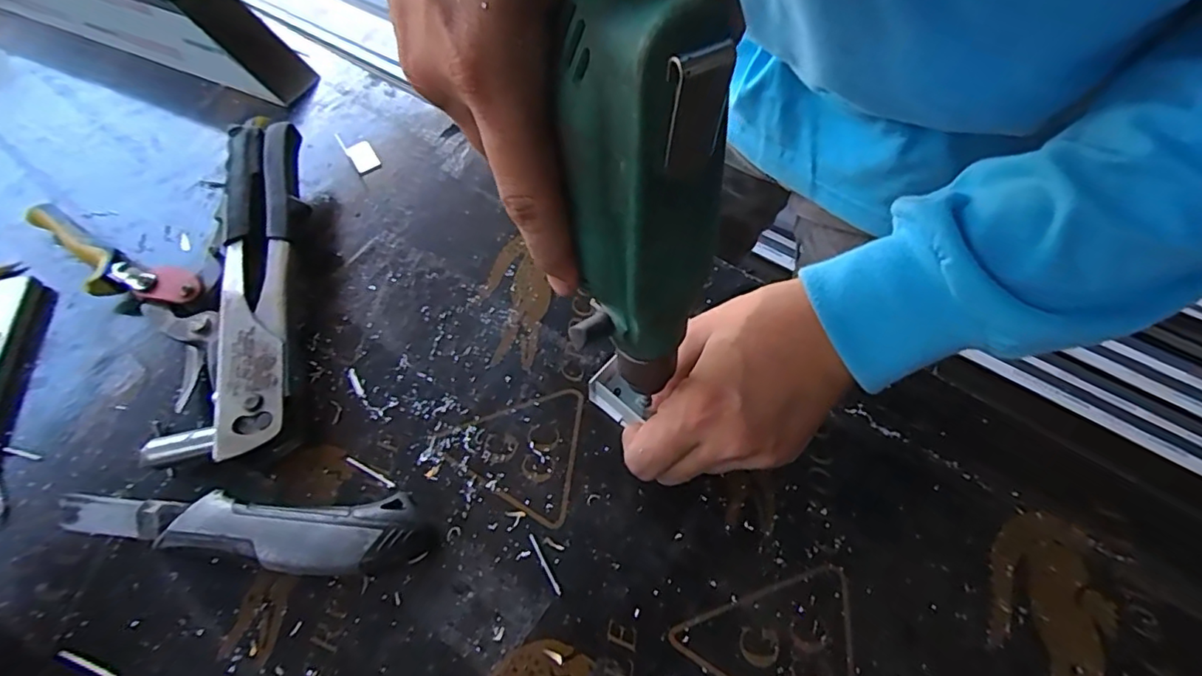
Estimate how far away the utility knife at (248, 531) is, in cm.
30.6
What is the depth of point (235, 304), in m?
0.350
